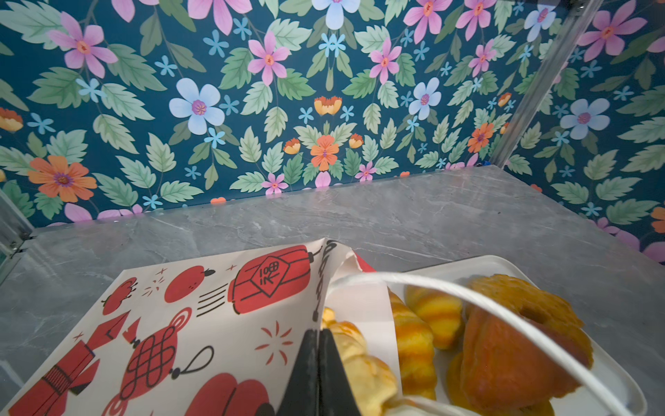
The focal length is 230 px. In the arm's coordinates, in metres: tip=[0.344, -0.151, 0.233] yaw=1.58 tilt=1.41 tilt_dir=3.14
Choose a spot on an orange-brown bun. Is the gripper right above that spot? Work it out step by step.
Orange-brown bun: pixel (504, 360)
Going straight down, the gripper lands: below the picture
Gap right in the picture ≈ 0.195 m
Gap up in the picture ≈ 0.056 m
Picture right, in the arm's axes = (cos(yaw), sin(yaw)) = (cos(1.58), sin(1.58)) = (-0.009, 1.000)
Picture up, in the arm's axes = (-sin(yaw), cos(yaw)) = (-1.000, -0.009)
Move = gap right · picture right + gap up · picture up = 0.195 · (-0.009, 1.000) + 0.056 · (-1.000, -0.009) = (-0.058, 0.194) m
Goal = tip + move = (0.344, -0.151) + (-0.058, 0.194) = (0.286, 0.043) m
Length of the move = √((-0.058)² + 0.194²) = 0.202 m
Lined up (within 0.02 m)? 0.202 ≥ 0.02, so no
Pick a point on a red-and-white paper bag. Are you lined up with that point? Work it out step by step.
Red-and-white paper bag: pixel (202, 324)
Going straight down, the gripper lands: below the picture
Gap right in the picture ≈ -0.067 m
Gap up in the picture ≈ 0.032 m
Picture right, in the arm's axes = (cos(yaw), sin(yaw)) = (cos(1.58), sin(1.58)) = (-0.009, 1.000)
Picture up, in the arm's axes = (-sin(yaw), cos(yaw)) = (-1.000, -0.009)
Move = gap right · picture right + gap up · picture up = -0.067 · (-0.009, 1.000) + 0.032 · (-1.000, -0.009) = (-0.031, -0.067) m
Goal = tip + move = (0.344, -0.151) + (-0.031, -0.067) = (0.313, -0.218) m
Length of the move = √((-0.031)² + (-0.067)²) = 0.074 m
Lined up (within 0.02 m)? 0.074 ≥ 0.02, so no
